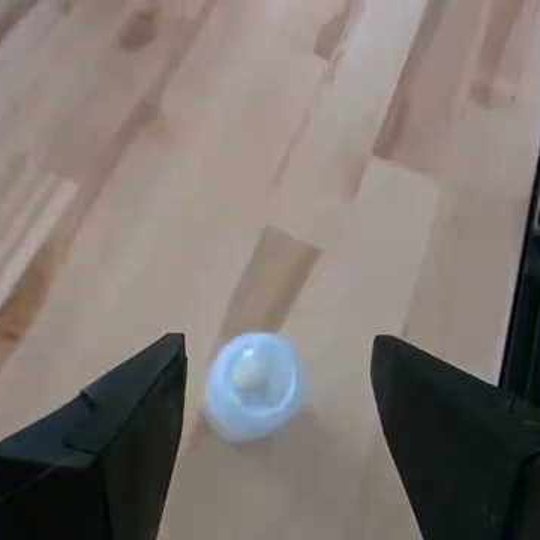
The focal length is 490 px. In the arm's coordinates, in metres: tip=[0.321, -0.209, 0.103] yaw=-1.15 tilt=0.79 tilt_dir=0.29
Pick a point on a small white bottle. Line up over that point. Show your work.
Small white bottle: pixel (252, 384)
Going straight down, the gripper lands at: (255, 400)
Error right in the image ~ -0.001 m
Error up in the image ~ 0.005 m
Image right, in the arm's axes = (cos(yaw), sin(yaw)) = (cos(-1.15), sin(-1.15)) = (0.408, -0.913)
Image up, in the arm's axes = (-sin(yaw), cos(yaw)) = (0.913, 0.408)
Move = error right * image right + error up * image up = -0.001 * (0.408, -0.913) + 0.005 * (0.913, 0.408) = (0.004, 0.003) m
New position = tip + move = (0.321, -0.209) + (0.004, 0.003) = (0.325, -0.206) m
Length of the move = sqrt(0.004**2 + 0.003**2) = 0.005 m
Lined up to begin with (within 0.02 m)? 0.005 < 0.02, so yes
